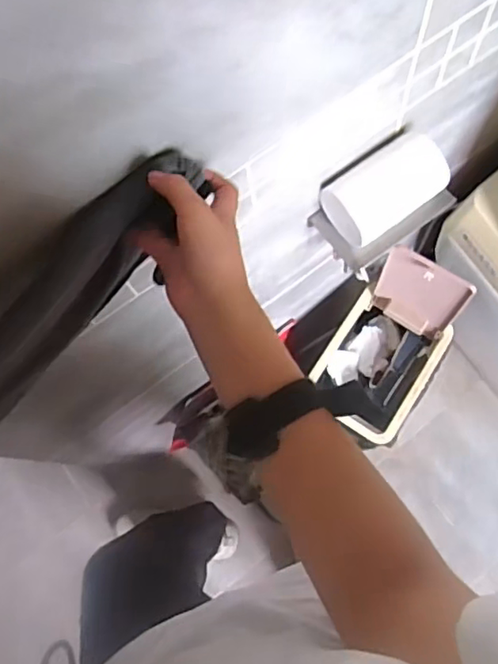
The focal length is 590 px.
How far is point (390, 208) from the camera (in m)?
0.67
